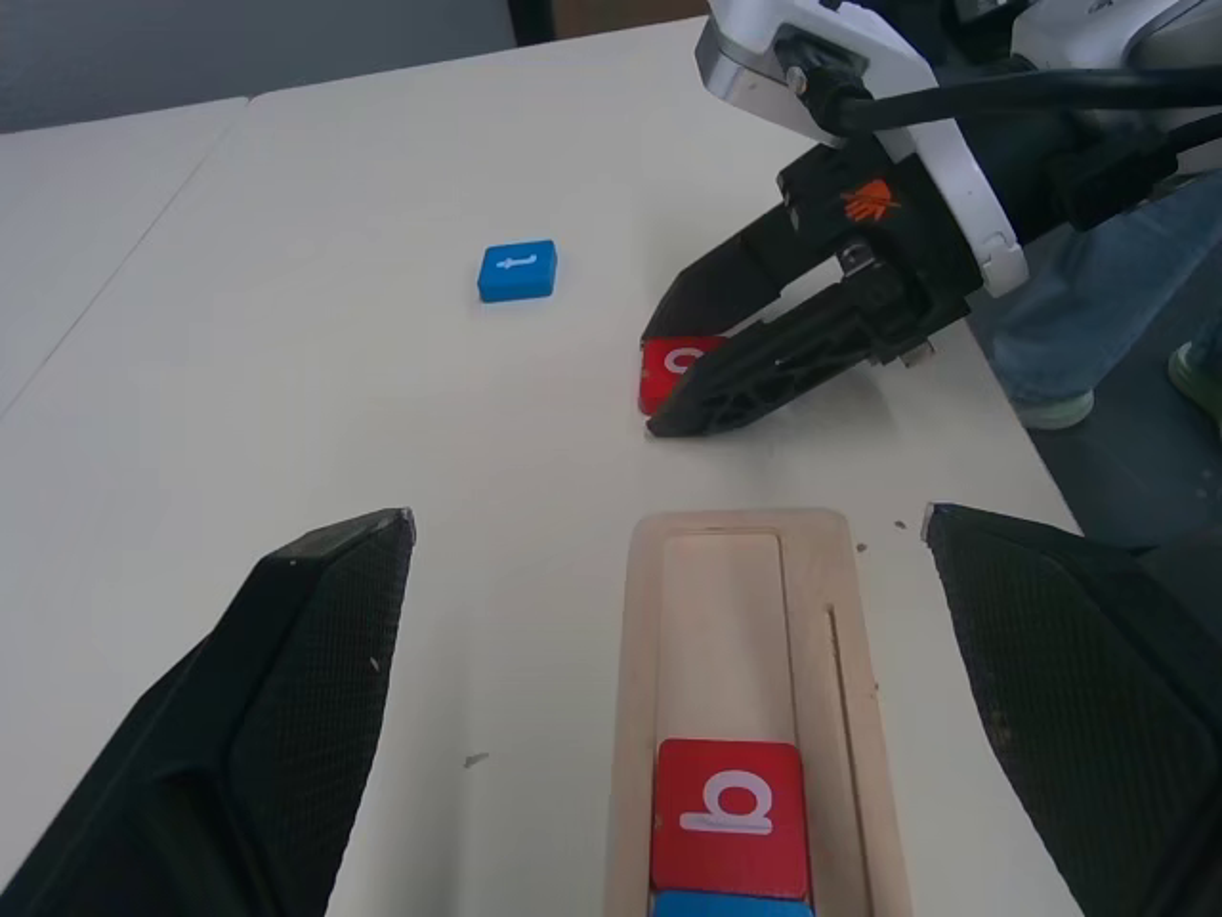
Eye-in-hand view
For the pale wooden tray at <745, 629> to get to the blue block at <516, 272>, it must be dragged across the image to the left.
Relative to the pale wooden tray at <745, 629>, the blue block at <516, 272> in camera depth is farther.
Vertical direction of the blue block at <516, 272> from the pale wooden tray at <745, 629> in the frame: up
